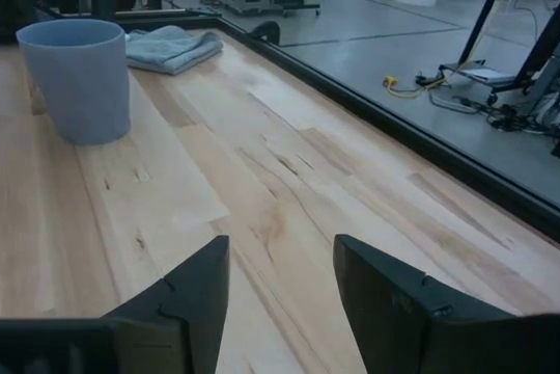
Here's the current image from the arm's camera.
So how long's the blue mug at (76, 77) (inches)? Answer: 4.9 in
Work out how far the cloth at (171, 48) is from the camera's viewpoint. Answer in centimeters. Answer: 53.1 cm
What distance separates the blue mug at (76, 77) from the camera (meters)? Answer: 0.285 m
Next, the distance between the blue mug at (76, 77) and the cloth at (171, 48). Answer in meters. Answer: 0.278 m
